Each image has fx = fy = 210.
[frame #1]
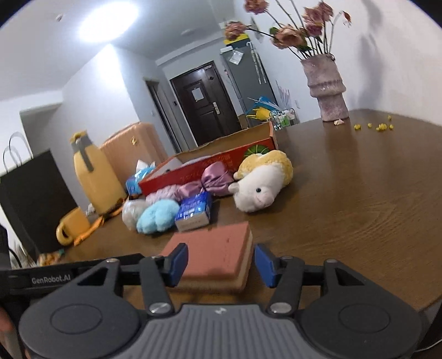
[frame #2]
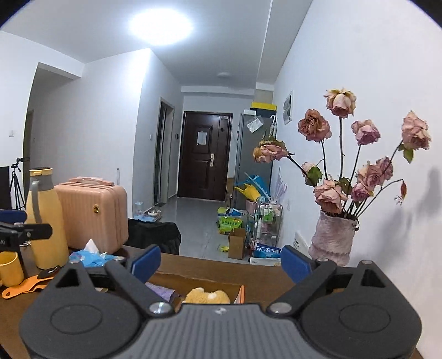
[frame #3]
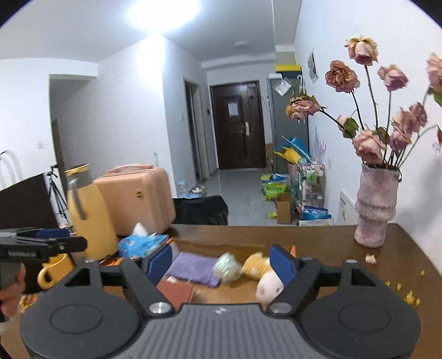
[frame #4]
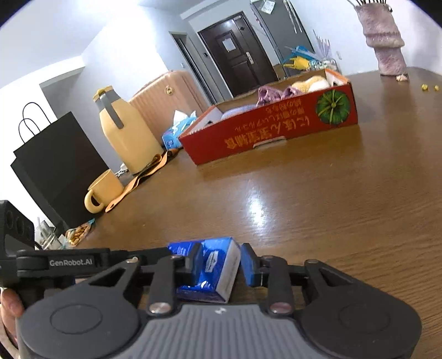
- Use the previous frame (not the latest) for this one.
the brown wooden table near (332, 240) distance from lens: 55.8 centimeters.
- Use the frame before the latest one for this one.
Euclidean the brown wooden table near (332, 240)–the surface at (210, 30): 329.0 centimeters.
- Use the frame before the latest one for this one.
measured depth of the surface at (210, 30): 235.6 centimeters.
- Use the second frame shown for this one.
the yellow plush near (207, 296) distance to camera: 42.6 centimeters.
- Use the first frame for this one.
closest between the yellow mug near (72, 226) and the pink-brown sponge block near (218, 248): The pink-brown sponge block.
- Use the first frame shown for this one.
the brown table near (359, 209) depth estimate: 19.9 centimeters.
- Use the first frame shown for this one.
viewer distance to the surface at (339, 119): 52.3 centimeters.
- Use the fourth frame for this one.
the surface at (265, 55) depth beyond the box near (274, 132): 326.7 centimeters.
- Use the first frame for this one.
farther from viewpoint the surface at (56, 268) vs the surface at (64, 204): The surface at (64, 204).
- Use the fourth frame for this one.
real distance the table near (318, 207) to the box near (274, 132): 17.7 centimeters.
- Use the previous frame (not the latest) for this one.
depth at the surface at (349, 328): 4.0 centimeters.
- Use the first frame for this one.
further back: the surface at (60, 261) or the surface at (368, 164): The surface at (60, 261).
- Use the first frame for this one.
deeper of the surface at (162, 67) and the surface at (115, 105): The surface at (162, 67).
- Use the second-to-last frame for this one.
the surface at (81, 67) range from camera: 223.6 centimeters.
